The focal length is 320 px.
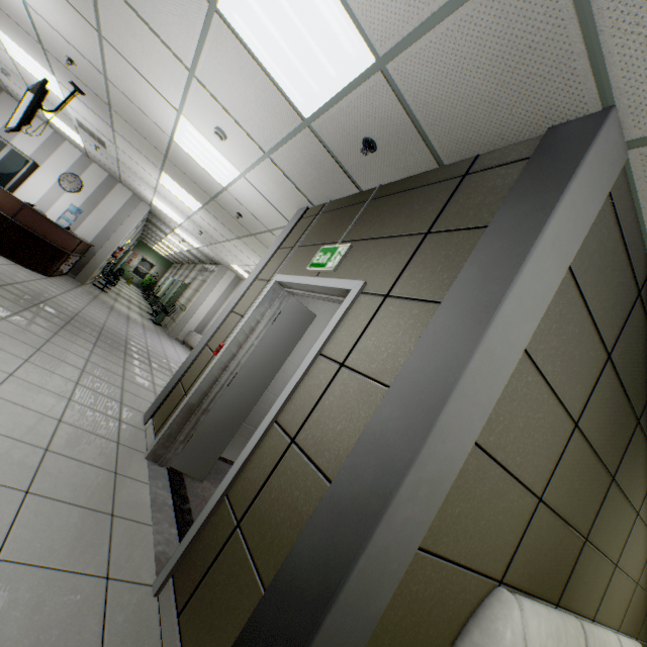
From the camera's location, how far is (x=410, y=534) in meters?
1.26

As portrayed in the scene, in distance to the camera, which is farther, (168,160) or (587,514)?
(168,160)

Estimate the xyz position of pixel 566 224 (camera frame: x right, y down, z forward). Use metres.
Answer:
(1.11, -0.45, 1.48)

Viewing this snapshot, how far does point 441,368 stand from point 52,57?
23.7ft

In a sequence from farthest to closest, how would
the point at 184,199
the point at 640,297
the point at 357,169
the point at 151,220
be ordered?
the point at 151,220, the point at 184,199, the point at 357,169, the point at 640,297

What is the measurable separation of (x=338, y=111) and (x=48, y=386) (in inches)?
143

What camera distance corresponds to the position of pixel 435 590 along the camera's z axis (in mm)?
1469

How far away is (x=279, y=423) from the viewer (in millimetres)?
1966

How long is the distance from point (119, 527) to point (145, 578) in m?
0.40

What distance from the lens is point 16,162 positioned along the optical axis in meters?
8.72

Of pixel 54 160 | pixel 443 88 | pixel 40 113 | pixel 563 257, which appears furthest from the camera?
pixel 54 160

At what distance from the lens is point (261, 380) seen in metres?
3.44

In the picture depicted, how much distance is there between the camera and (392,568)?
1.24 metres

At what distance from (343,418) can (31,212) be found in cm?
878

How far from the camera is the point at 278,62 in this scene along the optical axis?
8.14ft

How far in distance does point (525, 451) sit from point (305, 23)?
288 cm

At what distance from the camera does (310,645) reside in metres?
1.09

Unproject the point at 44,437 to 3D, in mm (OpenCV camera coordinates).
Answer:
(-2075, 847, 2410)

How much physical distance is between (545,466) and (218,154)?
4.88 meters

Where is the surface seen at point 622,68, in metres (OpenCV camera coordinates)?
(1.30, -1.11, 1.41)

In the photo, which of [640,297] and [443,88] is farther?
[640,297]

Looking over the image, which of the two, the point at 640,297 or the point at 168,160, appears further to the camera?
the point at 168,160

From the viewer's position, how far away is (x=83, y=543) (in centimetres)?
179
